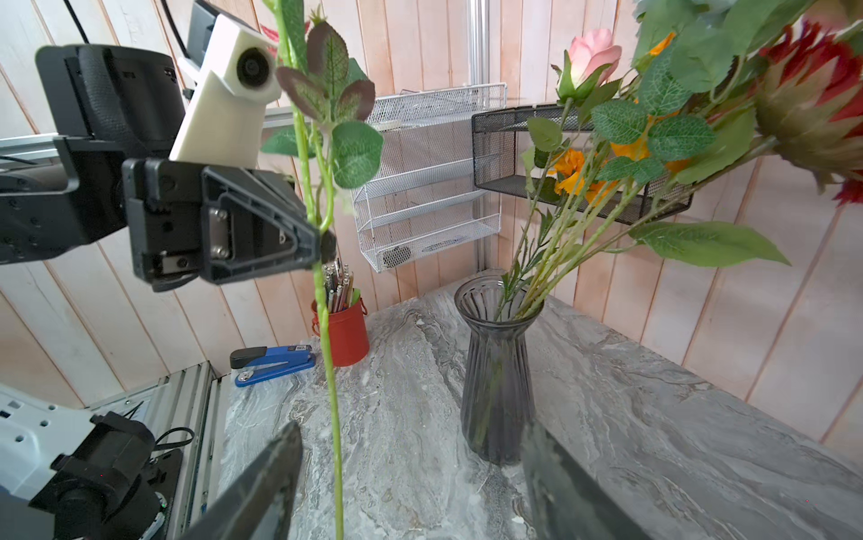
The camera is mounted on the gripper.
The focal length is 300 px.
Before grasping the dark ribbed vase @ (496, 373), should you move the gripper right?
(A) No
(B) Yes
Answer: (B)
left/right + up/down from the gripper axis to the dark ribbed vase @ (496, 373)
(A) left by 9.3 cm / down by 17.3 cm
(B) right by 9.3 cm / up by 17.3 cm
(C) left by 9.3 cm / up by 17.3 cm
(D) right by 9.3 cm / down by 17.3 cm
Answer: (D)
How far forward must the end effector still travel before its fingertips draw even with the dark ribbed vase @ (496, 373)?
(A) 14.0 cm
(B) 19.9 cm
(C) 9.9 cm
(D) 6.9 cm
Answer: (B)
